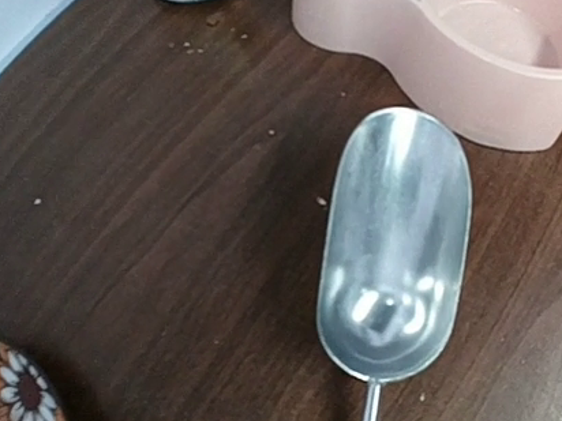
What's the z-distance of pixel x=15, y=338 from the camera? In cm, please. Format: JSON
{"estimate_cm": 23.4}
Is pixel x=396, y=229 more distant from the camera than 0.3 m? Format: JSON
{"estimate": false}
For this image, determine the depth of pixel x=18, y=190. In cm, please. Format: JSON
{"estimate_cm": 27.4}
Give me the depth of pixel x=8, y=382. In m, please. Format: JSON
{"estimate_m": 0.214}
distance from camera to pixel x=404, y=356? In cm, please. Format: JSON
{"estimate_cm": 17.8}
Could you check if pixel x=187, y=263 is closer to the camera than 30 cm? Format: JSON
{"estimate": true}
